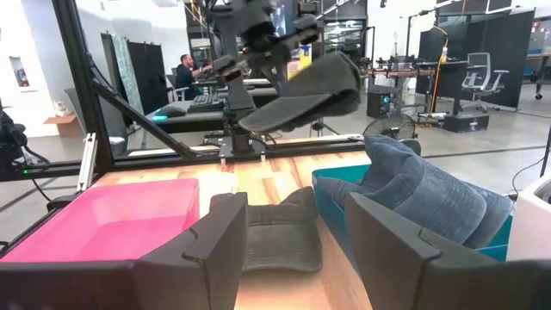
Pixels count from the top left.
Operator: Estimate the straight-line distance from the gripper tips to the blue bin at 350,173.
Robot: 40.1 cm
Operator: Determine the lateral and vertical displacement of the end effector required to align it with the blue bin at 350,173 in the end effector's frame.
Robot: 12.5 cm to the right, 14.4 cm down
